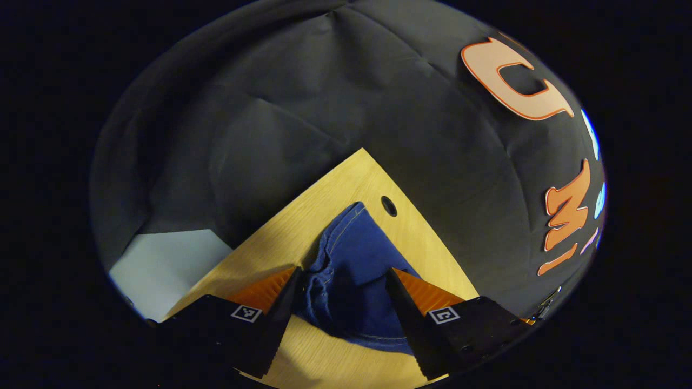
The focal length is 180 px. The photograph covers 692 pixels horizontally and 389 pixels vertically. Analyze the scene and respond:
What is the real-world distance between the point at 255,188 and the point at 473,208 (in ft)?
2.225

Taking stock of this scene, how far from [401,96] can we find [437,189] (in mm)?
310

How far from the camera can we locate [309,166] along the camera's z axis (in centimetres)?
48.4

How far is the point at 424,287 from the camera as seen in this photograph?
4.01 inches

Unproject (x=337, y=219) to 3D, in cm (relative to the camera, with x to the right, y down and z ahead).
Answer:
(-1.1, 3.3, 22.9)

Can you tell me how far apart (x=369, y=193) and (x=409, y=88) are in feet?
1.050

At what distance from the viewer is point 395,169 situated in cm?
48.4

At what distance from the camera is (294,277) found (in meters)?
0.122

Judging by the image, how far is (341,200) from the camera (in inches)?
10.89

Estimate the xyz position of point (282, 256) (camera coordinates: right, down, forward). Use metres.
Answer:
(-0.060, 0.065, 0.149)

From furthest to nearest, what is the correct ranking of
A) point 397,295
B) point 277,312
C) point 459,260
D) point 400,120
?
point 459,260
point 400,120
point 397,295
point 277,312

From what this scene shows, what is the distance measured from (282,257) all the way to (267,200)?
433mm

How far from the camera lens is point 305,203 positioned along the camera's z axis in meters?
0.216

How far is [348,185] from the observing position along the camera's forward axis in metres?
0.321

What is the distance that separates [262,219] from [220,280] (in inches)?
21.32

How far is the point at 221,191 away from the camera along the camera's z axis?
44.9 centimetres

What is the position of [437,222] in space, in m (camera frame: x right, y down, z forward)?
(0.308, 0.096, 0.516)

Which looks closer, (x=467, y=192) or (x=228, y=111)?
(x=228, y=111)

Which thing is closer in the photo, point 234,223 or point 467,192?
point 467,192

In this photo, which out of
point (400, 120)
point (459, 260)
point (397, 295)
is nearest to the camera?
point (397, 295)

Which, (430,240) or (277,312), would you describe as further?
(430,240)

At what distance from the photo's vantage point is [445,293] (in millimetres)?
86

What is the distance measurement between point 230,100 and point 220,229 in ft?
1.862
